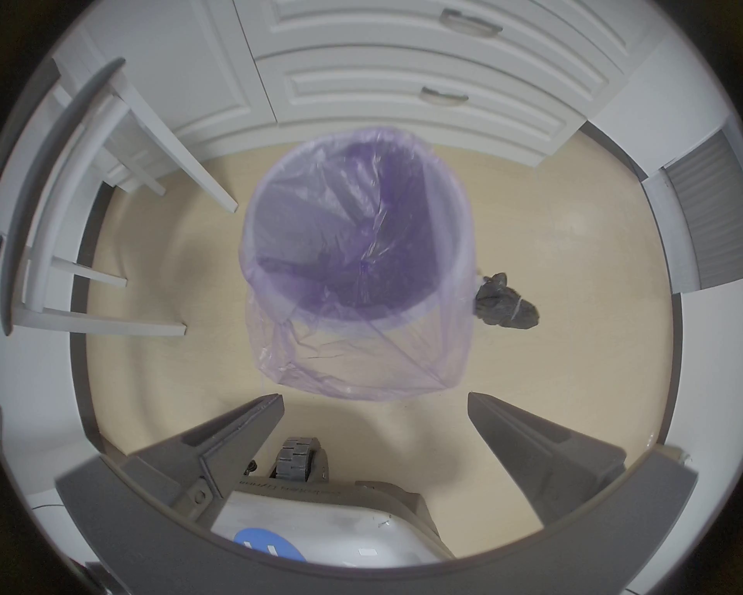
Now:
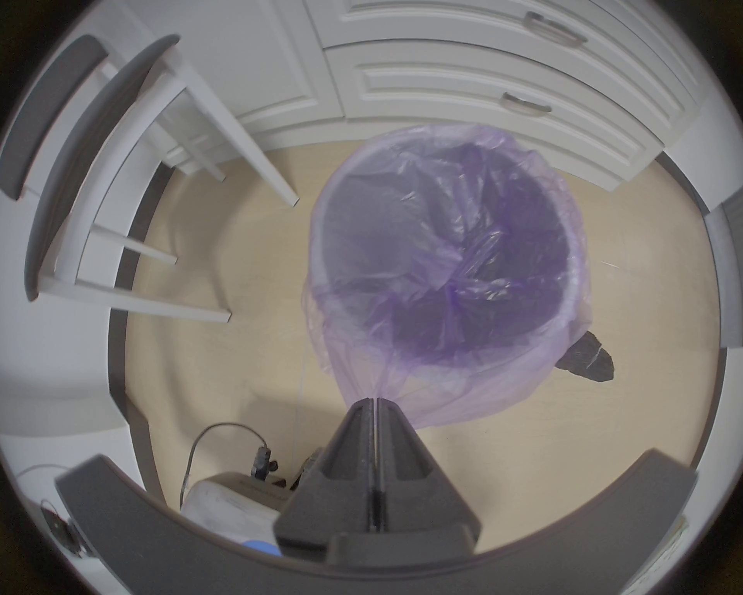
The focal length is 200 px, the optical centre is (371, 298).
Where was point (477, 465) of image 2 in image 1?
[441, 428]
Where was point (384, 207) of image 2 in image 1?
[305, 205]
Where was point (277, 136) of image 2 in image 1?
[213, 145]
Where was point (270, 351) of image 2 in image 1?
[229, 355]
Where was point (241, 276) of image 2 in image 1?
[191, 287]
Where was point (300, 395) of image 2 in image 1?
[264, 391]
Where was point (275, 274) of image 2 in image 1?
[223, 280]
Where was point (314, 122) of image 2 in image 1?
[248, 129]
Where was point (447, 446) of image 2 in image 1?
[408, 414]
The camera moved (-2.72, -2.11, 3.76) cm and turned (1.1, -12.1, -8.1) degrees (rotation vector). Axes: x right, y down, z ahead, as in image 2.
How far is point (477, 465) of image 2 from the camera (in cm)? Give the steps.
In image 1: (441, 428)
Lens distortion: too large to triangulate
Estimated depth: about 30.1 cm
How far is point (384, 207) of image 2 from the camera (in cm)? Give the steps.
In image 1: (305, 205)
Lens distortion: too large to triangulate
Estimated depth: about 18.9 cm
